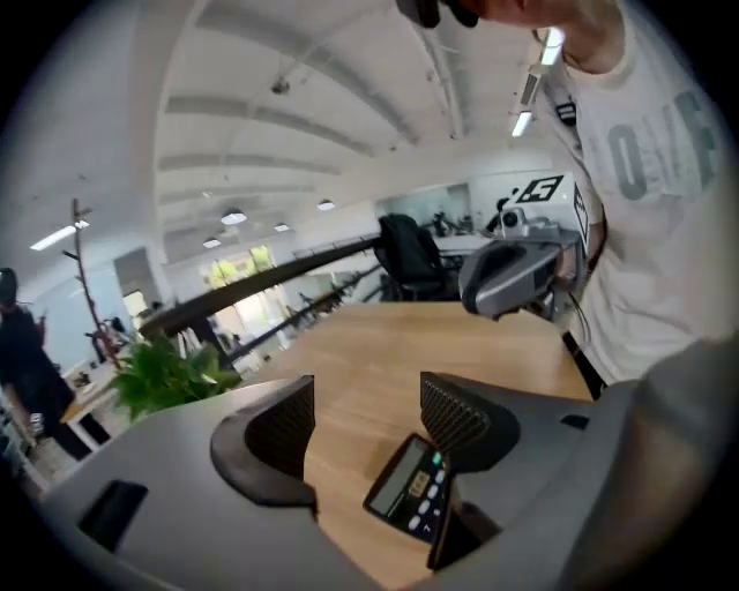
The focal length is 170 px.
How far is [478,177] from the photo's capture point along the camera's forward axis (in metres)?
4.337

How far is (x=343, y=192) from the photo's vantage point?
20.696ft

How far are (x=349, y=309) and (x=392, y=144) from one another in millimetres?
6586

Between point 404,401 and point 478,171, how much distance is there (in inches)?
256.85

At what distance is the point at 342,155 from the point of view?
15.744 feet

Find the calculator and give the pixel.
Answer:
[410,486]

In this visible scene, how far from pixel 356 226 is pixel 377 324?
6.677 m

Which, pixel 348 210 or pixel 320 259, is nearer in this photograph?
pixel 320 259

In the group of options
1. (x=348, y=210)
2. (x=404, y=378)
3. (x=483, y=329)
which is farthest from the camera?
(x=348, y=210)

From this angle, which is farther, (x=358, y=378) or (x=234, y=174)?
(x=234, y=174)

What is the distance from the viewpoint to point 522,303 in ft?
0.371

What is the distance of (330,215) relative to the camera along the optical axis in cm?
692.1

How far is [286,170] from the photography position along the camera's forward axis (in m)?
4.360

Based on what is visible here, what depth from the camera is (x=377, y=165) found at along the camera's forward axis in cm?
542.6

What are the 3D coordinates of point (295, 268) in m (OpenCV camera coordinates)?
(-0.346, -0.110, 0.780)

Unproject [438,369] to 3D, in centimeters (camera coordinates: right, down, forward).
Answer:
(15.2, 17.1, 34.8)

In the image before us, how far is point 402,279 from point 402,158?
5812mm

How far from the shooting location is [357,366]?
41.5cm
